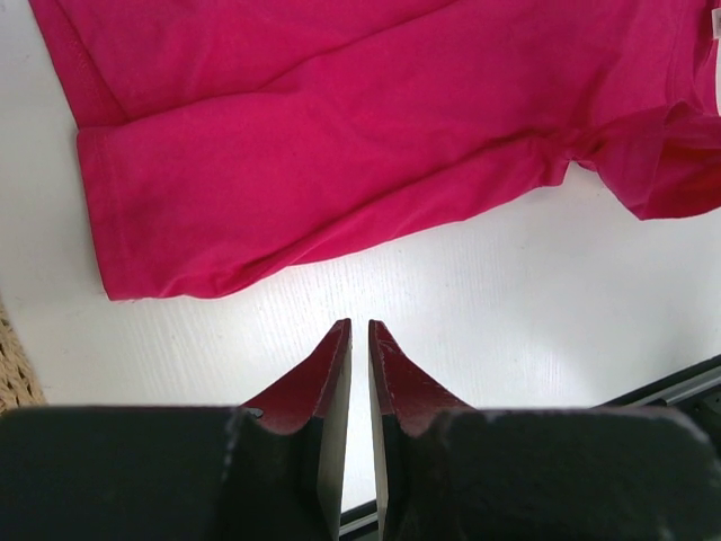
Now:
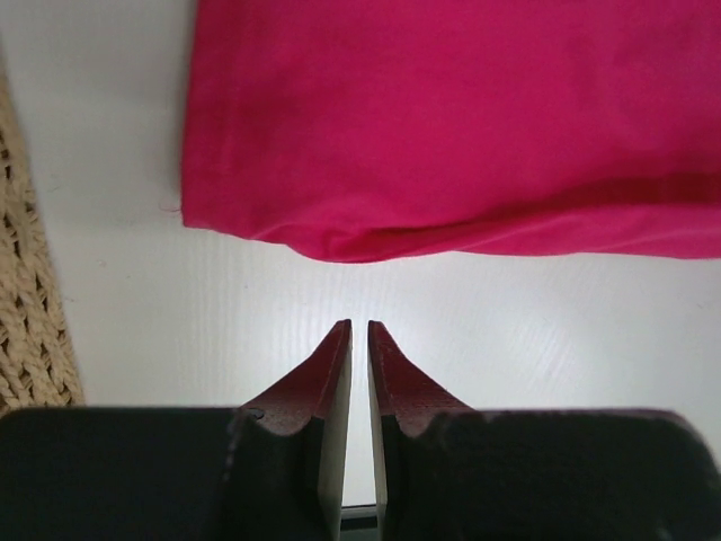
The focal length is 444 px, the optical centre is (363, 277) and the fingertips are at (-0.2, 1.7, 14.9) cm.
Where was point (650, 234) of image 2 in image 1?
[416, 210]
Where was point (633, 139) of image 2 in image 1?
[387, 153]
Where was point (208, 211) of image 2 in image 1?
[123, 285]
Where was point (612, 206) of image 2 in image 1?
[391, 196]
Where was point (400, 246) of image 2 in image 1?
[262, 269]
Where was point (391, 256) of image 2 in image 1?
[258, 278]
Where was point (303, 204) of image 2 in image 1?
[185, 260]
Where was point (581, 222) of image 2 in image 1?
[375, 213]
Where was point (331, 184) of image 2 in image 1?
[198, 241]
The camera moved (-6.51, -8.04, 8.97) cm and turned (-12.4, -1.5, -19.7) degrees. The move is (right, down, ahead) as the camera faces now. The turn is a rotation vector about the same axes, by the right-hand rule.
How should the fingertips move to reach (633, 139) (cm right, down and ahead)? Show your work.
In image 1: (387, 153)
Lens distortion: small
Without the rotation = (387, 153) rotated by (12.4, 1.5, 19.7) degrees = (463, 62)
Shift in x = 463 - 633 = -170 px
Pixels from centre = 463 - 363 = 100 px
Depth = (focal length * move right - pixels from centre * move ahead) / shift = (444 * (-6.51) - 100 * 8.97) / (-170) = (-2890.44 - 897) / (-170) = -3787.44 / (-170) = 22.3 cm
Right of the camera: about 13.8 cm
Down from the camera: about -7.1 cm
From the fingertips = (right, down, depth) - fingertips = (13.8, -7.1, 22.3) - (-0.2, 1.7, 14.9) = (14.0, -8.8, 7.4) cm
Is that point where the fingertips would close? no
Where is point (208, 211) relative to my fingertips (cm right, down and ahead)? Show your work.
In image 1: (123, 285)
Lens distortion: small
Without the rotation = (123, 285) rotated by (12.4, 1.5, 19.7) degrees = (157, 108)
Shift in y = 108 - 211 = -103 px
Pixels from centre = 108 - 277 = -169 px
Depth = (focal length * move down - pixels from centre * move ahead) / shift = (444 * (-8.04) - (-169) * 8.97) / (-103) = (-3569.76 - (-1515.93)) / (-103) = -2053.83 / (-103) = 19.9 cm
Right of the camera = (x - centre x) * depth / focal length = (208 - 363) * 19.9 / 444 = -6.9 cm
Down from the camera = (y - centre y) * depth / focal length = (211 - 277) * 19.9 / 444 = -3.0 cm
From the fingertips = (right, down, depth) - fingertips = (-6.9, -3.0, 19.9) - (-0.2, 1.7, 14.9) = (-6.7, -4.7, 5.0) cm
Is that point where the fingertips would close? no
